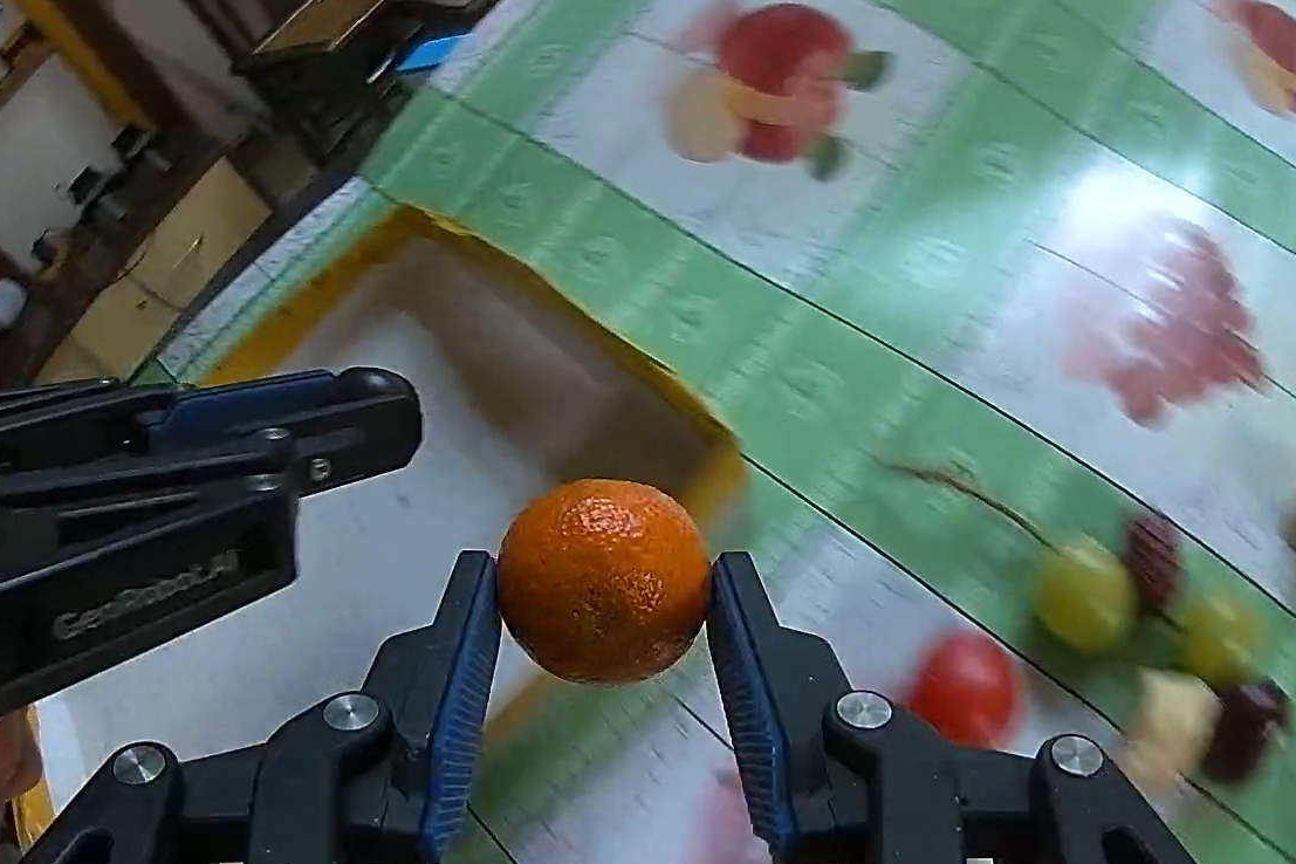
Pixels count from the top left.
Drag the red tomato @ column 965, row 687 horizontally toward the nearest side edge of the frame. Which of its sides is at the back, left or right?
left
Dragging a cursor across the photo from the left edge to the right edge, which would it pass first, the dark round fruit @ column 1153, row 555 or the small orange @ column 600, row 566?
the small orange
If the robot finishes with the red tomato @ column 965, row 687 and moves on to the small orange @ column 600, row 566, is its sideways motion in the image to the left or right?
left
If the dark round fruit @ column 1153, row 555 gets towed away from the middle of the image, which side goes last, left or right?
left
